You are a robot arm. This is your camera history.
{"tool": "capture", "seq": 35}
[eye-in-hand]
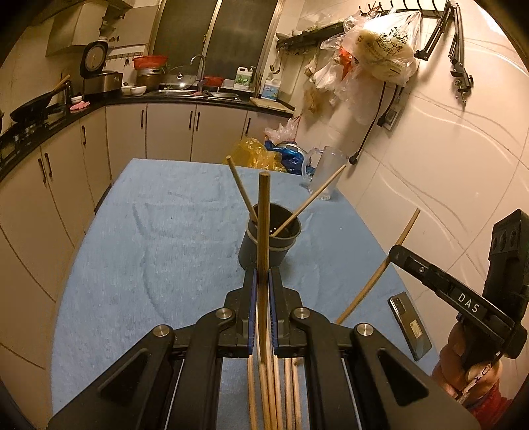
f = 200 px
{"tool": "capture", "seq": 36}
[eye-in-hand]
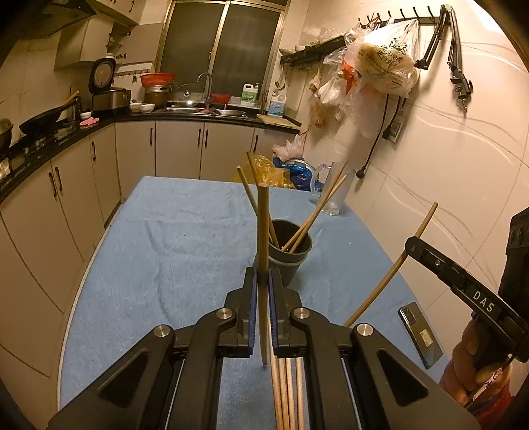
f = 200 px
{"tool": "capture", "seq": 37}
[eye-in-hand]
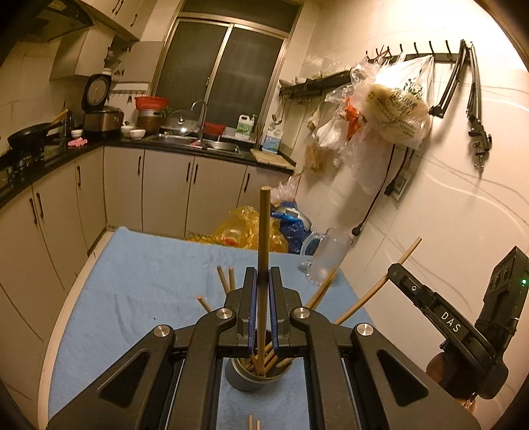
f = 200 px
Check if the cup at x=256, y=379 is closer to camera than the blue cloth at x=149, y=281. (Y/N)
Y
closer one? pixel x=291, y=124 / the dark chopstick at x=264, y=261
dark chopstick at x=264, y=261
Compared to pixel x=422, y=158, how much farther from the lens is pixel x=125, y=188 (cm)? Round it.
76
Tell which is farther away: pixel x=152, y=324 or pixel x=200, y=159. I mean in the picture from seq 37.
pixel x=200, y=159
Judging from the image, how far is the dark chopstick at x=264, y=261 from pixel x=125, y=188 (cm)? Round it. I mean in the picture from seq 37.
152
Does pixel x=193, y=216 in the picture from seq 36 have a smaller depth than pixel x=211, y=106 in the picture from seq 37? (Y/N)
Y
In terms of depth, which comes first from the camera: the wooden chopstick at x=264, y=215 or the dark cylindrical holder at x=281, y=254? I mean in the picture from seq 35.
wooden chopstick
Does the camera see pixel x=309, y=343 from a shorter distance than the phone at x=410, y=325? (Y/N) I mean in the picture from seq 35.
Y
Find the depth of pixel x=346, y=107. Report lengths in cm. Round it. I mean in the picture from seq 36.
65
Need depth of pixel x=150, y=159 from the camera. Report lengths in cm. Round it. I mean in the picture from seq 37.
118
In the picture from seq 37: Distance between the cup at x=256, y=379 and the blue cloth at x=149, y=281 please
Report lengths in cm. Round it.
30
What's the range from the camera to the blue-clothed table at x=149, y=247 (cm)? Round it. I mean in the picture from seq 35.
31
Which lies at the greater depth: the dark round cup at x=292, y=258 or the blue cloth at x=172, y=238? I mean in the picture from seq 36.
blue cloth
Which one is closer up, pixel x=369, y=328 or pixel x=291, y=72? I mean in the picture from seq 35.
pixel x=369, y=328
